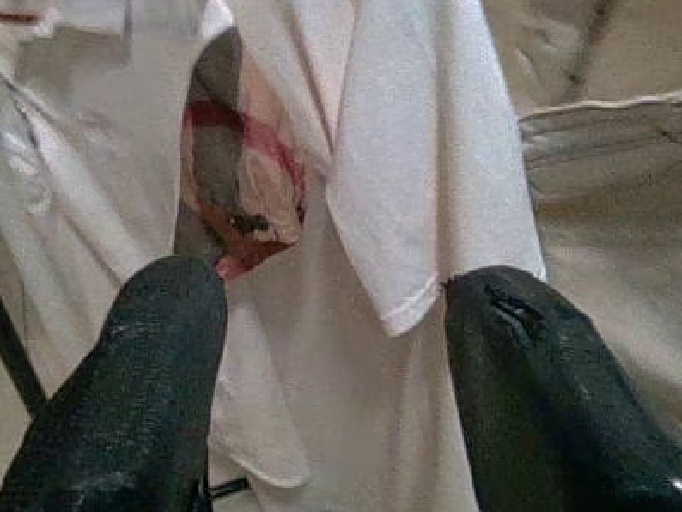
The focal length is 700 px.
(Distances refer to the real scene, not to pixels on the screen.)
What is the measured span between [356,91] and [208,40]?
91 millimetres

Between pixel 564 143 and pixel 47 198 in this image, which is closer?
pixel 564 143

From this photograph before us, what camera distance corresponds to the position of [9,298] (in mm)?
592

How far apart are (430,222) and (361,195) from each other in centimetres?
4.2

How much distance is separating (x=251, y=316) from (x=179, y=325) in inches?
20.81

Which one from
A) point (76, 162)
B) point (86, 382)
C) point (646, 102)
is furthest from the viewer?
point (76, 162)

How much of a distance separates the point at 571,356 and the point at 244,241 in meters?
0.418

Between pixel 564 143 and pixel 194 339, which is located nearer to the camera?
pixel 194 339

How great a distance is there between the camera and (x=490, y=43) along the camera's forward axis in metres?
0.364

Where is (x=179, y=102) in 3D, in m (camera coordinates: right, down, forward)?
(-0.100, -0.096, 0.426)

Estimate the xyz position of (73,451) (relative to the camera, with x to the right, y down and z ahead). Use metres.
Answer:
(-0.024, 0.018, 0.061)

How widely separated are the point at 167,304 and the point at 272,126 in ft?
1.127

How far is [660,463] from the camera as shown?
0.064 m

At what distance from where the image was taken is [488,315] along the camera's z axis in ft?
0.289

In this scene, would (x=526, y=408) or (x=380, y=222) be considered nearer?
(x=526, y=408)

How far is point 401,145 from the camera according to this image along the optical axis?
386 millimetres

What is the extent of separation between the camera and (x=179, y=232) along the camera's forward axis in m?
0.490

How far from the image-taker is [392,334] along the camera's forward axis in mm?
438

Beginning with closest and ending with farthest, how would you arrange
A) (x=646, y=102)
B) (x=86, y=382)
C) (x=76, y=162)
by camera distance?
1. (x=86, y=382)
2. (x=646, y=102)
3. (x=76, y=162)

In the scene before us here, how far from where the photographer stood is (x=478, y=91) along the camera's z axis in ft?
1.201

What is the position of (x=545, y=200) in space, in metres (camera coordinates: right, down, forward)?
(0.114, -0.032, 0.403)

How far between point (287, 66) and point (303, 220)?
0.335ft

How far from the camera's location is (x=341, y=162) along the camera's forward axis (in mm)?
399
